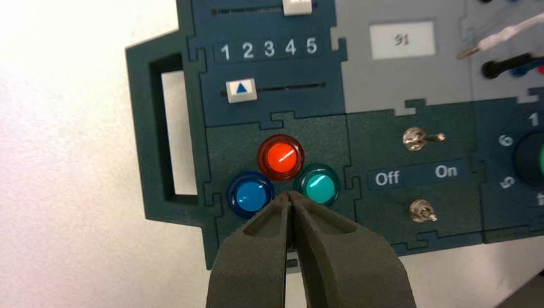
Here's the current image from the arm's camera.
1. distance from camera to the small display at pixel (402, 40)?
~20.6 cm
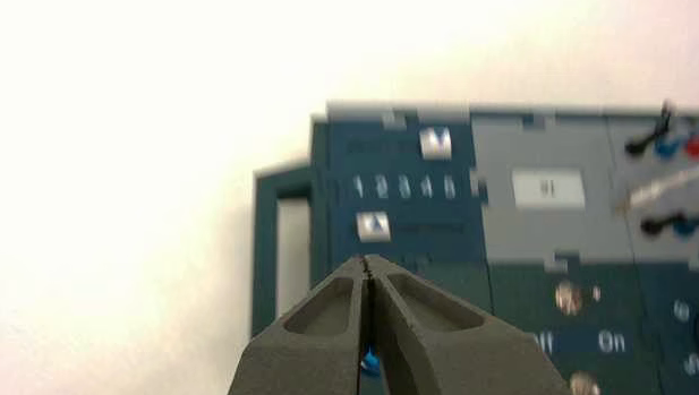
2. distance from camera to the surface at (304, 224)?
~35.1 cm
